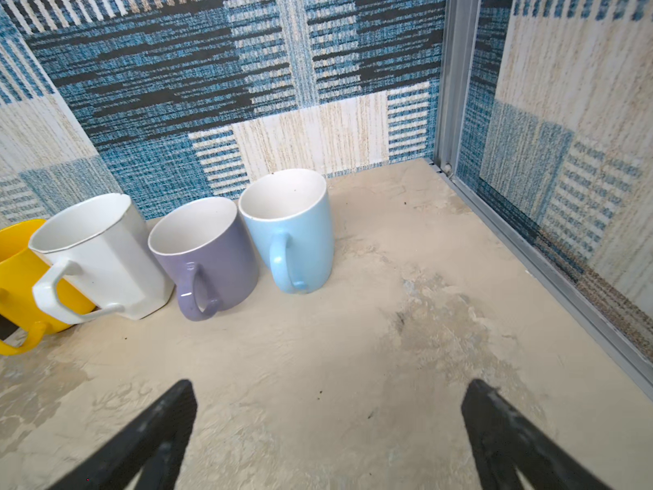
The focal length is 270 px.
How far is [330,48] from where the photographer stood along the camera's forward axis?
0.397m

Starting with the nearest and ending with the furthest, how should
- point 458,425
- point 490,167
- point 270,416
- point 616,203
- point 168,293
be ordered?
point 458,425 → point 270,416 → point 616,203 → point 168,293 → point 490,167

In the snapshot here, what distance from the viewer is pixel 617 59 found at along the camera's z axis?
220mm

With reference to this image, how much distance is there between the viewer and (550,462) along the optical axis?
0.061 m

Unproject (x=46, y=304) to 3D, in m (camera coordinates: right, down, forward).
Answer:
(-0.213, 0.042, 0.213)

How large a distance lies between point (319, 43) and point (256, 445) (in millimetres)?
451

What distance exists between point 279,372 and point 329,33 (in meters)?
0.412

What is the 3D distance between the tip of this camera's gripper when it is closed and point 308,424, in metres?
0.139

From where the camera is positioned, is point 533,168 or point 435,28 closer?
point 533,168

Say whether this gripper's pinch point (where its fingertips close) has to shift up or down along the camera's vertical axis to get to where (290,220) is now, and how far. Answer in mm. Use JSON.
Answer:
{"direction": "up", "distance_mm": 68}

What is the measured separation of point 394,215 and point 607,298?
22.9 centimetres

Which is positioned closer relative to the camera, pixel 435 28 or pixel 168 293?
pixel 168 293

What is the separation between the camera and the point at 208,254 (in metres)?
0.248

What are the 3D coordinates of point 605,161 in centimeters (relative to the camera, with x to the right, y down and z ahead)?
(25.2, -7.0, 24.3)

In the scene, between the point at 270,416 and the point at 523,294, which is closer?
the point at 270,416

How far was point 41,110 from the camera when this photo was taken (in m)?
0.395

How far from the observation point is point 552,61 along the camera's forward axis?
274mm

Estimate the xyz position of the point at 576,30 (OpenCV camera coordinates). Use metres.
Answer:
(0.228, -0.183, 0.245)

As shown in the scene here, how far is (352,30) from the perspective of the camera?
387 mm

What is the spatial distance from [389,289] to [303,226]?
11.6 cm

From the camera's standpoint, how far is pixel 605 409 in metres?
0.185

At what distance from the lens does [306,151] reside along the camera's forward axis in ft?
1.563

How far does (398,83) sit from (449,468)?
45.5 centimetres

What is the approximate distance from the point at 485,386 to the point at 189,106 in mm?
480

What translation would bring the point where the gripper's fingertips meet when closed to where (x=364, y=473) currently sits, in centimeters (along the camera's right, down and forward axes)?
(2.5, 9.2, 8.8)

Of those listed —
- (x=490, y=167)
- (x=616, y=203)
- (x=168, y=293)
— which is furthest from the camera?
(x=490, y=167)

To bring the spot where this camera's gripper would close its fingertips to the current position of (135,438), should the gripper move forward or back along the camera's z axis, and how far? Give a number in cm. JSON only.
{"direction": "back", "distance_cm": 2.6}
